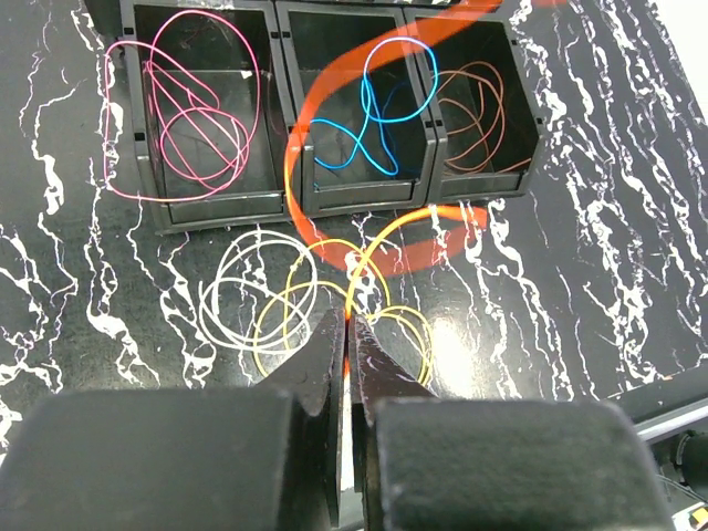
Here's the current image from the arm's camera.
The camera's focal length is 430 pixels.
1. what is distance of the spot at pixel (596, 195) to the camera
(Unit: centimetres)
It's 51.8 centimetres away.
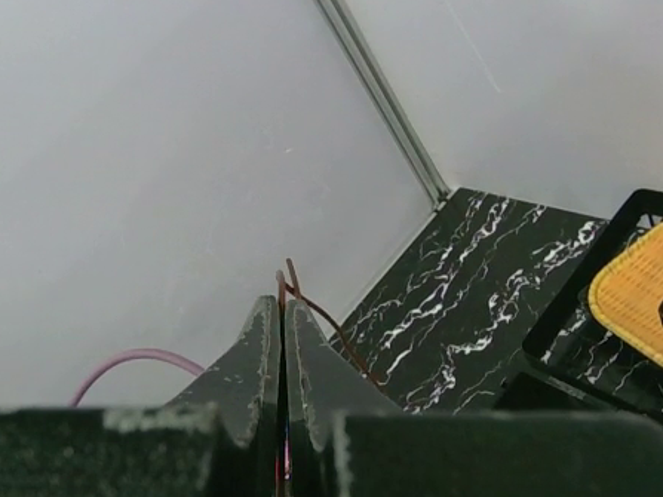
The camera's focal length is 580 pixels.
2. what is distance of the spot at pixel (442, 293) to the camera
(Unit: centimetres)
It's 94.3 centimetres away.
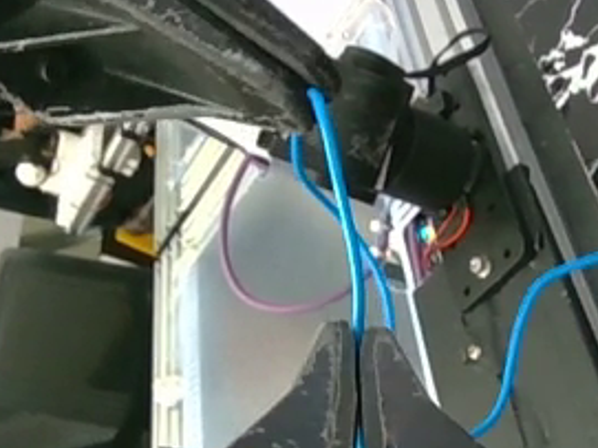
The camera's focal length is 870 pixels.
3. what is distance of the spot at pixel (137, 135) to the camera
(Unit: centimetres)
It's 144.1 centimetres away.
